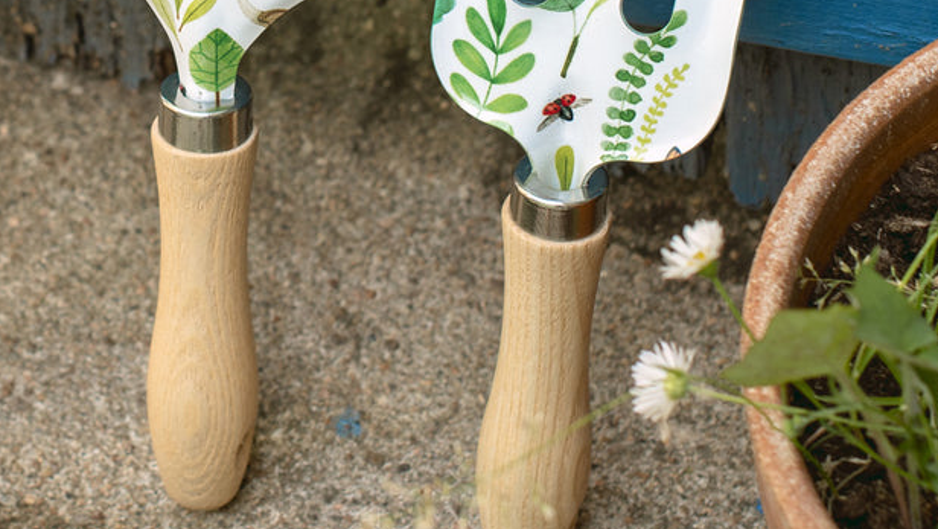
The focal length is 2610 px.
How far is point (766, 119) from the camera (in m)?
0.869
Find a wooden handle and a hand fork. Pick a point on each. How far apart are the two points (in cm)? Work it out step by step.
Wooden handle: pixel (201, 325), depth ≈ 78.4 cm
Hand fork: pixel (582, 99), depth ≈ 74.5 cm
Difference in the image plane ≈ 13.0 cm
Depth difference = 78.4 - 74.5 = 3.9 cm
Total distance = sqrt(difference in the image plane^2 + depth difference^2) = sqrt(13.0^2 + 3.9^2) = 13.6 cm
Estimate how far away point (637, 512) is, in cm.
80.9
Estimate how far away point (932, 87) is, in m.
0.719
